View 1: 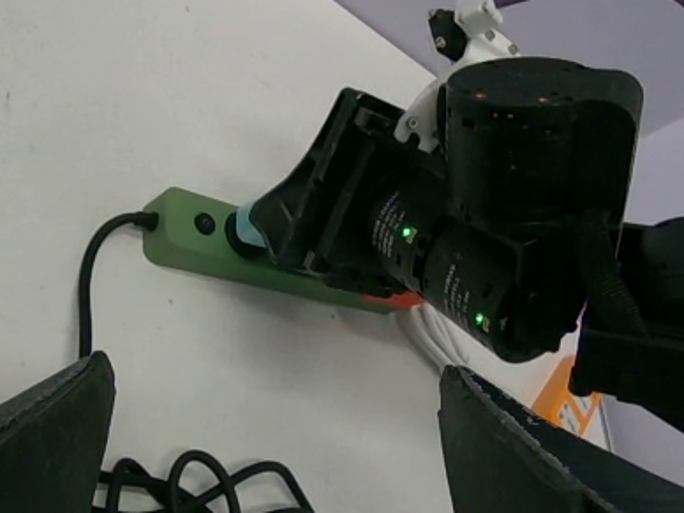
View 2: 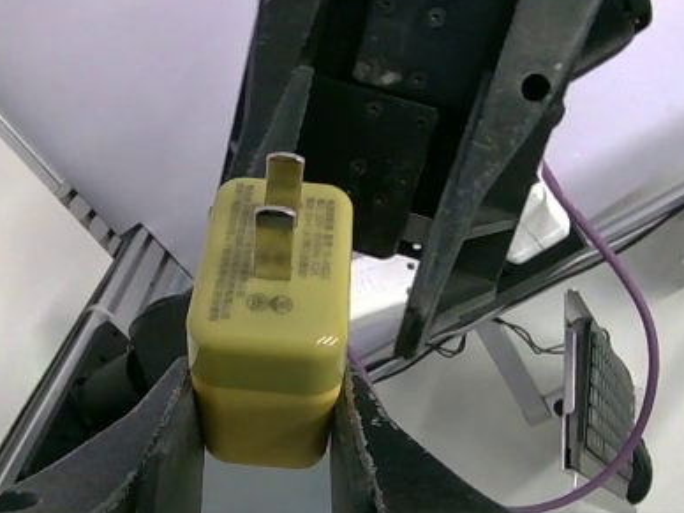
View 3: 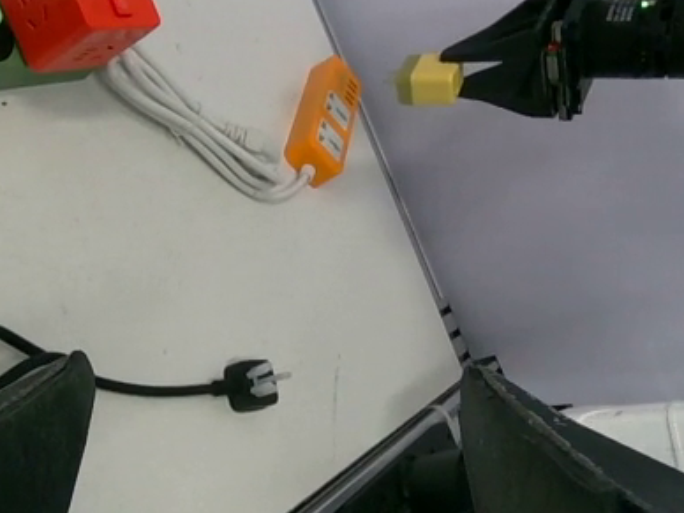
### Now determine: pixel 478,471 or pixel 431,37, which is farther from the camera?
Pixel 431,37, I'd say.

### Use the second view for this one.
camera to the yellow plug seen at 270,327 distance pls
About 11.0 cm.

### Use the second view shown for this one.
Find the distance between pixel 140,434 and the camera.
9.8 cm, roughly.

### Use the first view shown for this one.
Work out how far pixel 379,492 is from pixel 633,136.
Looks like 35.8 cm.

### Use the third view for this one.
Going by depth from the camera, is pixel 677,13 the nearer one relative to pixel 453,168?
Yes

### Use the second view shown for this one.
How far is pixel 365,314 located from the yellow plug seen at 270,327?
Best guess: 43.2 cm.

